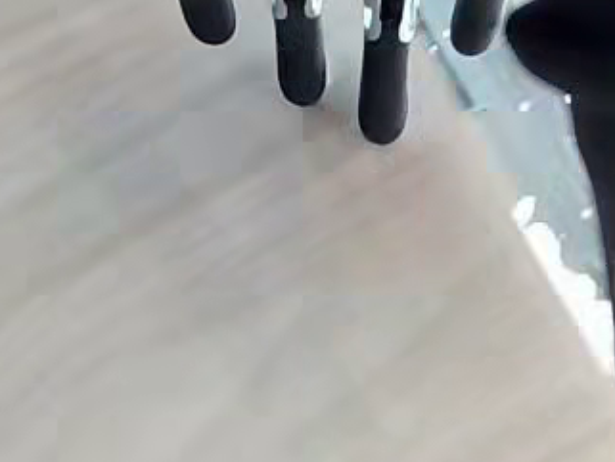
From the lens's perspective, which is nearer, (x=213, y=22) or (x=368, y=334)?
(x=213, y=22)

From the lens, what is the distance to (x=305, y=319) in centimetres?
23.4

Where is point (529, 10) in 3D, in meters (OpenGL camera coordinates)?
(0.025, 0.025, -0.065)

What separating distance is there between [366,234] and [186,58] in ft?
0.32

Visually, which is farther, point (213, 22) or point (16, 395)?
point (16, 395)

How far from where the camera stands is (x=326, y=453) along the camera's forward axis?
0.783ft

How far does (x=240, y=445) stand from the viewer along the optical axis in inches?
9.37

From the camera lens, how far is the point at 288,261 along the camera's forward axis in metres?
0.23

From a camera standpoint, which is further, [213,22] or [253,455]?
[253,455]

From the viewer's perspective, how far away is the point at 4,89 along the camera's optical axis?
0.23 m

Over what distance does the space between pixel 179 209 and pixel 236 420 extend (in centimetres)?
8.4

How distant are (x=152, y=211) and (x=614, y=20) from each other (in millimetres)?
197

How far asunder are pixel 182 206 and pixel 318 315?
0.07 meters

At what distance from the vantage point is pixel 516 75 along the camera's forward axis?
8.98 inches

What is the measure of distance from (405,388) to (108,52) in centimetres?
17.3

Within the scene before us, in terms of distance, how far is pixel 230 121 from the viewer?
0.23 metres

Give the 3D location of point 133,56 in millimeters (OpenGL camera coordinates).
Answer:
(-68, 68, -227)

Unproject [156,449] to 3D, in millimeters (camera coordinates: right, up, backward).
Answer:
(-58, -83, -238)

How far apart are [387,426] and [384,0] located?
159mm

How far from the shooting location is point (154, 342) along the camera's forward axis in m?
0.23

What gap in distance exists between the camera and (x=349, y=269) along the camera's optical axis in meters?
0.23
